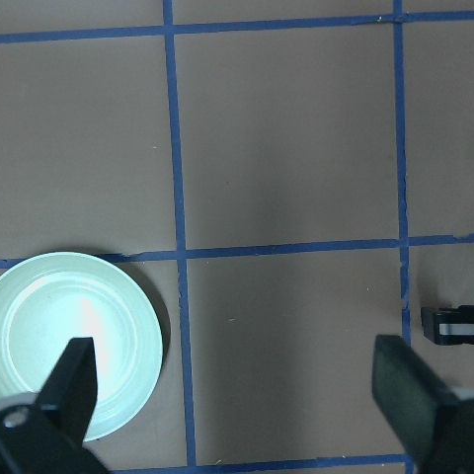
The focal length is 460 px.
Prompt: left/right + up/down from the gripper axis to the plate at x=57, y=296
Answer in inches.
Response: 6.7 inches to the left and 3.7 inches down

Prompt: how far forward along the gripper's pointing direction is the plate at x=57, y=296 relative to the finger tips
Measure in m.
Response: 0.315 metres

